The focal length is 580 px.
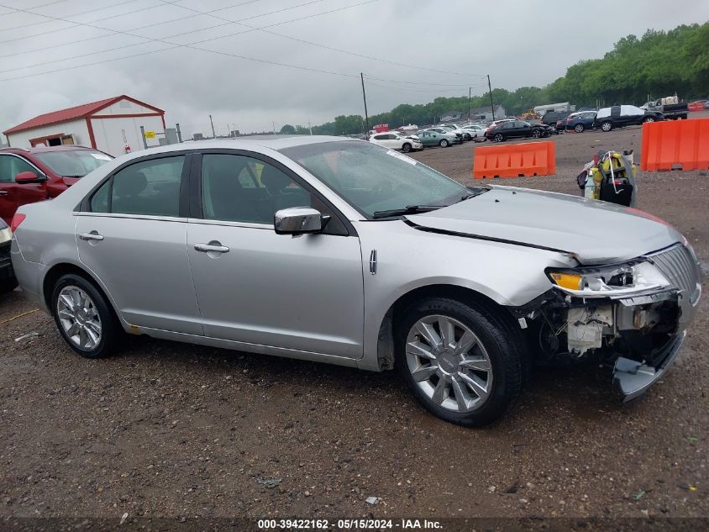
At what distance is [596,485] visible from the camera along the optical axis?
2.74 m

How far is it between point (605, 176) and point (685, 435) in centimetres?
362

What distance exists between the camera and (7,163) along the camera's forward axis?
30.2ft

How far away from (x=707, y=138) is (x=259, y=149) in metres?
11.8

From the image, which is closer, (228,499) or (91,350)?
(228,499)

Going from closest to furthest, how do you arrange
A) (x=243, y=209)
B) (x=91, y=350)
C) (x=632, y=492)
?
1. (x=632, y=492)
2. (x=243, y=209)
3. (x=91, y=350)

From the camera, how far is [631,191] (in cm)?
598

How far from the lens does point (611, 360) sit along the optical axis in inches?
130

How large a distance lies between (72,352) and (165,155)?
2.08m

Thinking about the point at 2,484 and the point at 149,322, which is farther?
the point at 149,322

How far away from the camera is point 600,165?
6146 millimetres

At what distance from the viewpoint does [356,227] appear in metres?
3.42

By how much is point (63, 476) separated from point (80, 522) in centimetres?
51

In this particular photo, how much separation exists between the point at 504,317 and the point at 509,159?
13.0 metres

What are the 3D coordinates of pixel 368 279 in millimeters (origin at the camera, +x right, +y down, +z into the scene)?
(80, 78, 3338)

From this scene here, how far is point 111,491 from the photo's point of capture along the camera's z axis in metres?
3.06

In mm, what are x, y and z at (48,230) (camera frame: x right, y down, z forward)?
(-2504, -289, 4717)

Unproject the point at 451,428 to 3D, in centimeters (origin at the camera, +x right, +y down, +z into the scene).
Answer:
(56, 93, 332)

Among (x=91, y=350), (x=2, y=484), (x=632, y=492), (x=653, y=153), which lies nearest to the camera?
(x=632, y=492)

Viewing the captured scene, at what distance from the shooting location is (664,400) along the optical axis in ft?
11.2

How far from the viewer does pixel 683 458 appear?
287 centimetres

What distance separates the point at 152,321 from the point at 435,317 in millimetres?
2260
